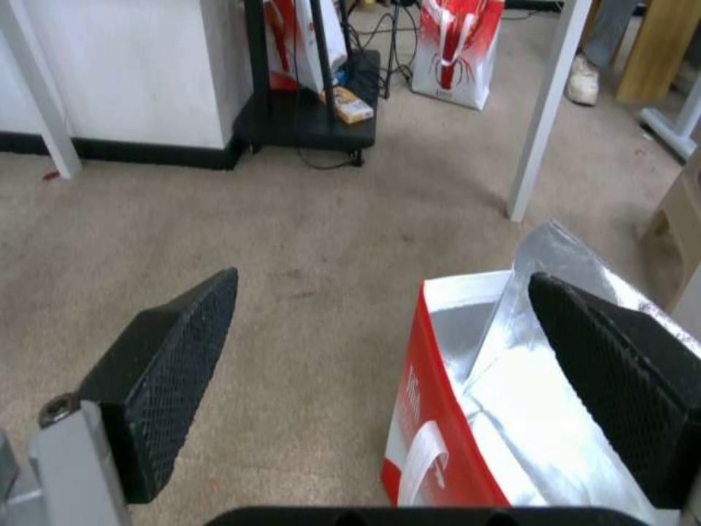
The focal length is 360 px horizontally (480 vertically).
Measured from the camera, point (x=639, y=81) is 1.5 m away.
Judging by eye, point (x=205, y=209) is 0.9 m from the camera.
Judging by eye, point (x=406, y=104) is 1.4 m from the camera.
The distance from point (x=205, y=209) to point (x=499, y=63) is 1.5 m.
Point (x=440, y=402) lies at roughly 0.3 m from the camera.
